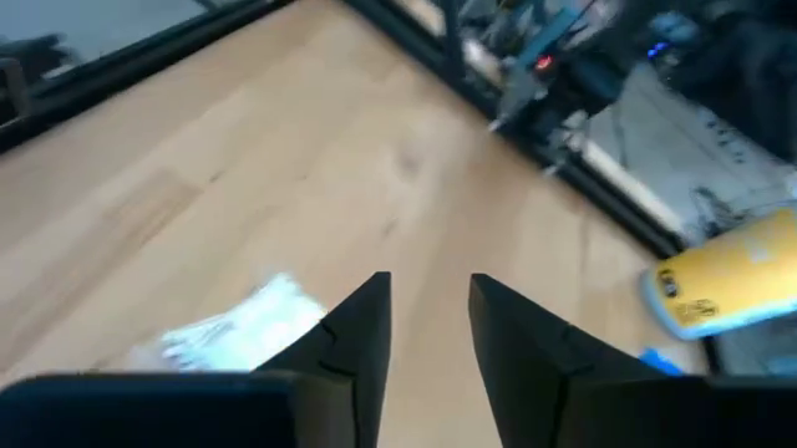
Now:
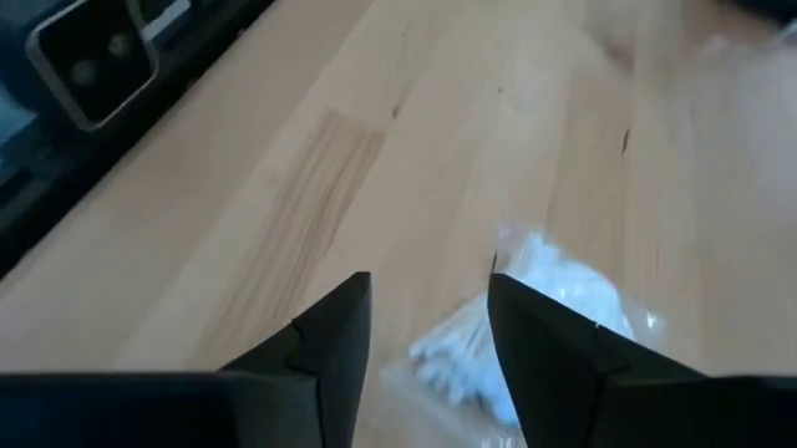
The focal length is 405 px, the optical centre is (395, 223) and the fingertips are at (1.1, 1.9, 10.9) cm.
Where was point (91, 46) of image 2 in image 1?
out of view
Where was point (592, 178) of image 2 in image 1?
[351, 248]
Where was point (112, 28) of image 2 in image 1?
out of view
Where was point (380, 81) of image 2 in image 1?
[211, 154]
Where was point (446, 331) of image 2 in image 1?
[192, 326]
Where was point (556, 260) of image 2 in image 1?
[290, 293]
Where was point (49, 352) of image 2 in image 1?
out of view
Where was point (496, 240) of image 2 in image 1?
[256, 276]
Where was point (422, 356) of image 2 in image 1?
[172, 341]
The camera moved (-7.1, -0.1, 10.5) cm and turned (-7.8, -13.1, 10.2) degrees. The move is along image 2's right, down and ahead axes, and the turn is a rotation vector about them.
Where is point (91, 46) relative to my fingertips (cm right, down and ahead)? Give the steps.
Same point in image 1: out of view, so can't triangulate
Depth ≈ 14.2 cm
Right of the camera ≈ -10.8 cm
Down from the camera ≈ -6.3 cm
Offset = (right, down, depth) − fingertips = (-10.8, -6.3, 14.2) − (1.1, 1.9, 10.9) = (-11.9, -8.2, 3.3) cm
Would the fingertips close on that exact spot? no
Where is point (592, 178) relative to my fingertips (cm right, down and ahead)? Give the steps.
Same point in image 1: (351, 248)
Lens distortion: small
Without the rotation = (351, 248) rotated by (7.8, 13.1, -10.2) degrees = (444, 192)
Shift in x = 444 − 592 = -148 px
Pixels from centre = 444 − 395 = 49 px
Depth = (focal length × move right − pixels from centre × move ahead) / shift = (405 × (-7.1) − 49 × 10.5) / (-148) = (-2875.5 − 514.5) / (-148) = -3390 / (-148) = 22.9 cm
Right of the camera = (x − centre x) × depth / focal length = (592 − 395) × 22.9 / 405 = 11.1 cm
Down from the camera = (y − centre y) × depth / focal length = (178 − 223) × 22.9 / 405 = -2.5 cm
Offset = (right, down, depth) − fingertips = (11.1, -2.5, 22.9) − (1.1, 1.9, 10.9) = (10.0, -4.4, 12.0) cm
Would the fingertips close on that exact spot? no
